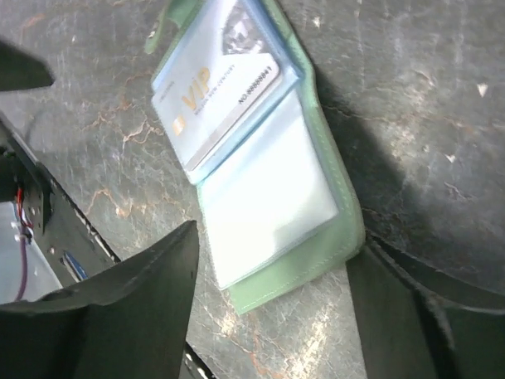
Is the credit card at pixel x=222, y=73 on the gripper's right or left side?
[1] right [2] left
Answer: [2]
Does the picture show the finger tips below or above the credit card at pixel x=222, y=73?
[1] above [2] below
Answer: [2]
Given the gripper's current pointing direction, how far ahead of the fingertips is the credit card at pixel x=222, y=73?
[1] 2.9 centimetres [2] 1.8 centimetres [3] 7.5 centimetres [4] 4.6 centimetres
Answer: [3]
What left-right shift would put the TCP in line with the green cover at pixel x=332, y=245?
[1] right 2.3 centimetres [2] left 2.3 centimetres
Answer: [1]
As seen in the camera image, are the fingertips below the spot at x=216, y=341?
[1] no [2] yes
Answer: [1]
